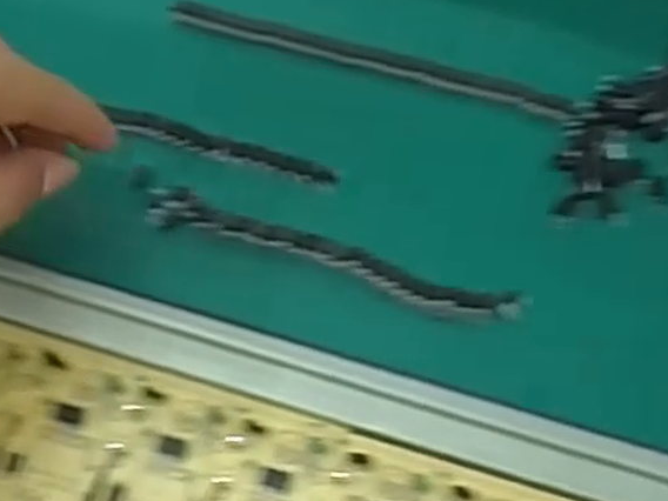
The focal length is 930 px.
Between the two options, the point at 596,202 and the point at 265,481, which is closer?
the point at 265,481

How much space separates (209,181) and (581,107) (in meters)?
0.14

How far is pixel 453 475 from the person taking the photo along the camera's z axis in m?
0.30

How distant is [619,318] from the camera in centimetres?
32.4

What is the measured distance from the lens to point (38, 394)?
30.5 centimetres

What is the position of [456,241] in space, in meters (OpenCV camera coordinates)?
(0.043, -0.003, 0.321)

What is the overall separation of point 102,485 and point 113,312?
60 millimetres

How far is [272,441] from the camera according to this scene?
0.30 meters

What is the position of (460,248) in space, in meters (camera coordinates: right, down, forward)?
(0.044, -0.001, 0.320)

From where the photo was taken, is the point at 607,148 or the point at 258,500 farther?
the point at 607,148

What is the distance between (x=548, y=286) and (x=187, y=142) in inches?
5.35

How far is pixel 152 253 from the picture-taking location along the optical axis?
323 millimetres

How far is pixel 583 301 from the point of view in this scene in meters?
0.32

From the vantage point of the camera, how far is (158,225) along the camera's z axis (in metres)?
0.32

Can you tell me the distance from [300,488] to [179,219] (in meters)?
0.10

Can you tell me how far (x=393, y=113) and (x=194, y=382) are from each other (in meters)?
0.12

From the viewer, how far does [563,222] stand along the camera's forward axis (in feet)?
1.06

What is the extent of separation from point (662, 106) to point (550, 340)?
100mm

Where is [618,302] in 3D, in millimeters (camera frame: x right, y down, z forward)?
(99, 18, 324)

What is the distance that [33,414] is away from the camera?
11.93 inches

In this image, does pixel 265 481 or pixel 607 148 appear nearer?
pixel 265 481
